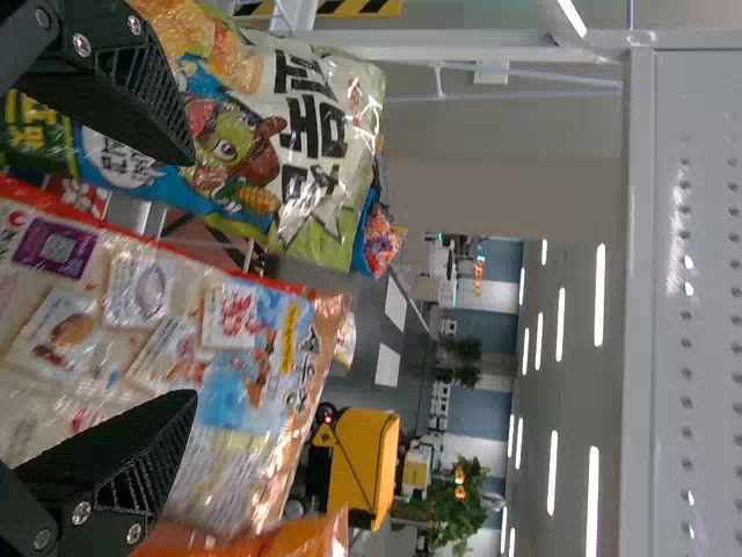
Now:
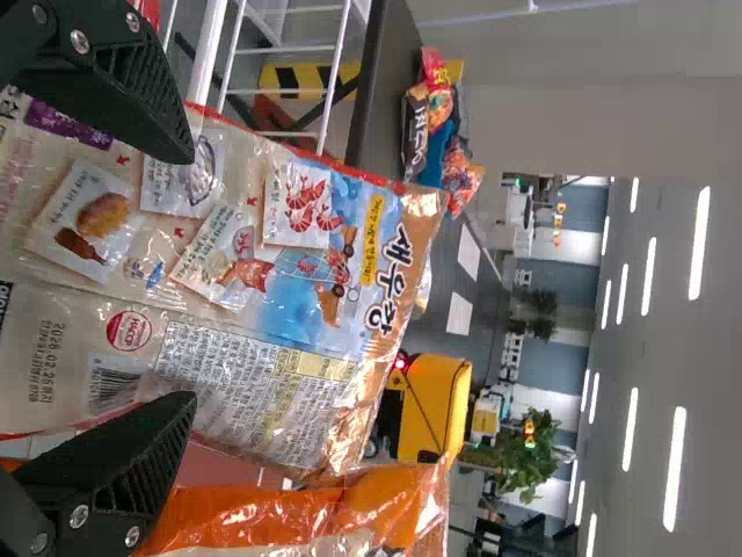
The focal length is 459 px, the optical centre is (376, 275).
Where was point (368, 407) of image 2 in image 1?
[285, 474]
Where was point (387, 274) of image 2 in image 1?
[301, 364]
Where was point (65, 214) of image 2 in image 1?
[41, 331]
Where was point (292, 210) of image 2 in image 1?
[225, 320]
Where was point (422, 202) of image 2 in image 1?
[330, 304]
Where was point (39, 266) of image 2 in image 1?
[18, 375]
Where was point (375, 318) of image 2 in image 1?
[291, 400]
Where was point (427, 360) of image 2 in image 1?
[354, 414]
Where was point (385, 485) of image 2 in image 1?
[296, 536]
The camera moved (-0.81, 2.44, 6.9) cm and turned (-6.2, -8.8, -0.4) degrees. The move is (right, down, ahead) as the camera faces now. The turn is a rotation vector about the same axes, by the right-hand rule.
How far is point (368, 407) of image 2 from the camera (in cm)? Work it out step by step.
Match in image 1: (285, 474)
Lens distortion: small
Corrected for the turn = (285, 474) rotated by (6.2, 8.8, 0.4) degrees = (358, 414)
Parallax in x = 358 − 368 = -10 px
Pixels from centre = 358 − 376 = -18 px
Depth = (focal length × move right − pixels from centre × move ahead) / parallax = (459 × (-0.81) − (-18) × 6.9) / (-10) = (-371.79 − (-124.2)) / (-10) = -247.59 / (-10) = 24.8 cm
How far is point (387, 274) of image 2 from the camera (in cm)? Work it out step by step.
Match in image 1: (301, 364)
Lens distortion: small
Corrected for the turn = (301, 364) rotated by (6.2, 8.8, 0.4) degrees = (372, 312)
Parallax in y = 312 − 274 = 38 px
Pixels from centre = 312 − 275 = 37 px
Depth = (focal length × move down − pixels from centre × move ahead) / parallax = (459 × 2.44 − 37 × 6.9) / 38 = (1119.96 − 255.3) / 38 = 864.66 / 38 = 22.8 cm
